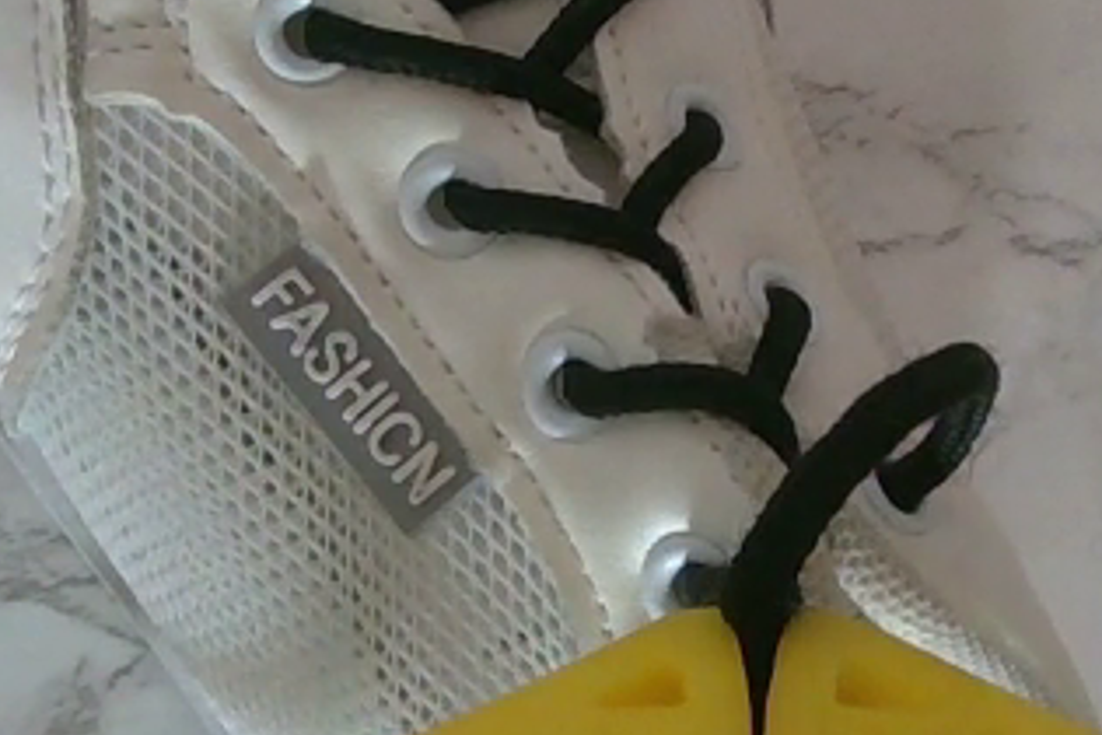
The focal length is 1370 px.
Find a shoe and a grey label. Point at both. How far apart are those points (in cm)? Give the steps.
Shoe: at (379, 257), depth ≈ 12.0 cm
Grey label: at (295, 306), depth ≈ 11.9 cm
Difference across the image ≈ 0.8 cm
Depth difference = 12.0 - 11.9 = 0.1 cm
Total distance = √(difference across the image² + depth difference²) = √(0.8² + 0.1²) = 0.8 cm
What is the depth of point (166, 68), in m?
0.118
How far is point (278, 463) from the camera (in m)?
0.121
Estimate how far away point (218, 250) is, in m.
0.119
